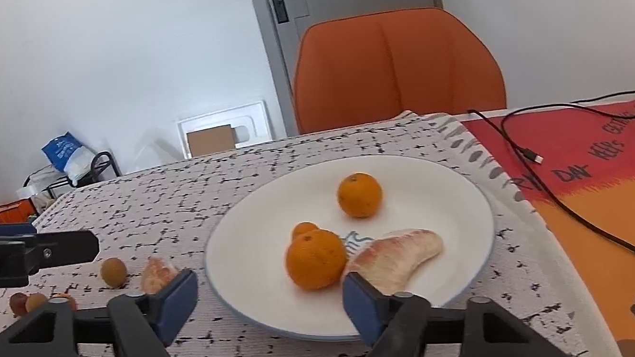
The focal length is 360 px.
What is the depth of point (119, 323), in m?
0.075
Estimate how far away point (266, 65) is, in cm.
163.1
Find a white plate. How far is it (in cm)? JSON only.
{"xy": [426, 194], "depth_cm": 27.1}
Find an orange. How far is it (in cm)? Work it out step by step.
Position in the image: (315, 259)
Endpoints: (286, 270), (344, 249)
Apparent size = sqrt((344 - 286)**2 + (270 - 249)**2) = 62 px
Actual size ~ 4.0 cm
Depth = focal length * actual size / apparent size = 360 * 4.0 / 62 = 23.2 cm
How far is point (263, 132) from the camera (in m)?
1.762
